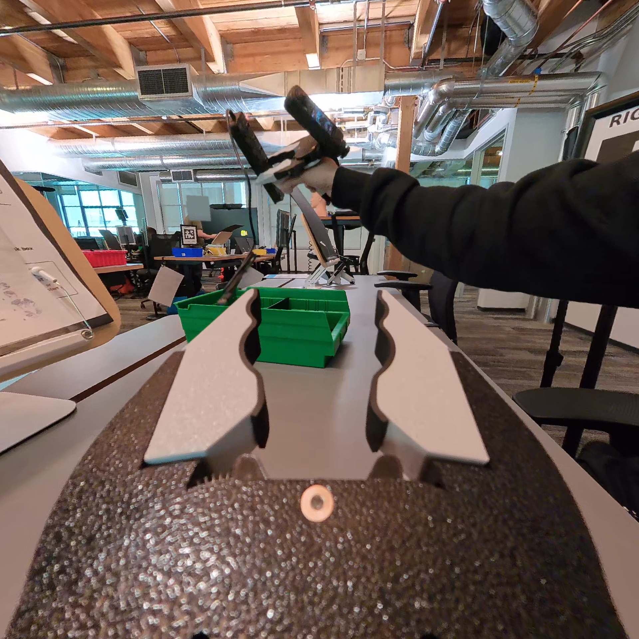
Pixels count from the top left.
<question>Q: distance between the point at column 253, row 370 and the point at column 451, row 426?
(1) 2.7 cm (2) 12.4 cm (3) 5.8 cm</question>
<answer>(3) 5.8 cm</answer>
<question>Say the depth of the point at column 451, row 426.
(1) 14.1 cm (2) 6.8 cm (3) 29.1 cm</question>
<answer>(2) 6.8 cm</answer>
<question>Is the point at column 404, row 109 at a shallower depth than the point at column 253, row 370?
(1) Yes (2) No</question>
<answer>(2) No</answer>
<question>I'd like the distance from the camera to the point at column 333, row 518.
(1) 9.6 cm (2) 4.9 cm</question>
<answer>(2) 4.9 cm</answer>
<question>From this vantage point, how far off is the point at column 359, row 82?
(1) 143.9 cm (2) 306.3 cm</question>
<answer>(2) 306.3 cm</answer>
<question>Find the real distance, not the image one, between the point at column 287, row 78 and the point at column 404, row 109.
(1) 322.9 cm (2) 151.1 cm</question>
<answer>(2) 151.1 cm</answer>
